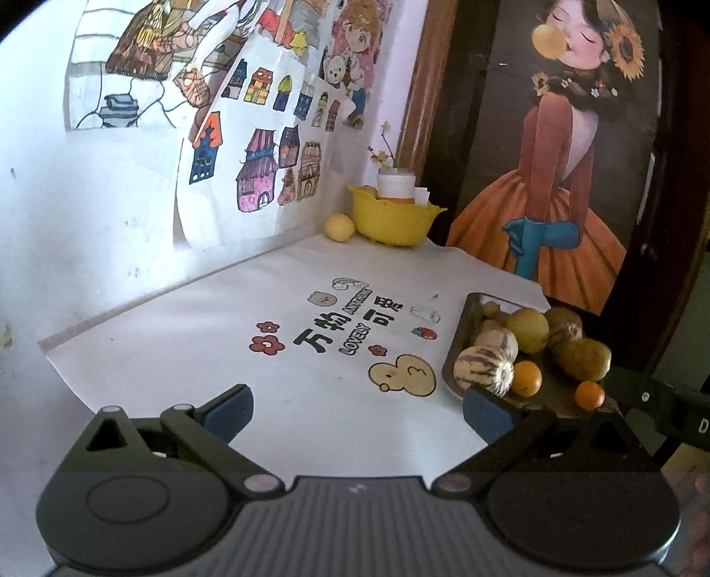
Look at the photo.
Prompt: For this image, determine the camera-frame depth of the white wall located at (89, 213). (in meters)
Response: 0.20

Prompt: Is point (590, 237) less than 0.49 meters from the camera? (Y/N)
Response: N

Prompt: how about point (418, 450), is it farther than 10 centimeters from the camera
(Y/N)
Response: Y

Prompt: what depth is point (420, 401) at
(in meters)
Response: 0.26

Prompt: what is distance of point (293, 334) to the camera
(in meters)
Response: 0.31

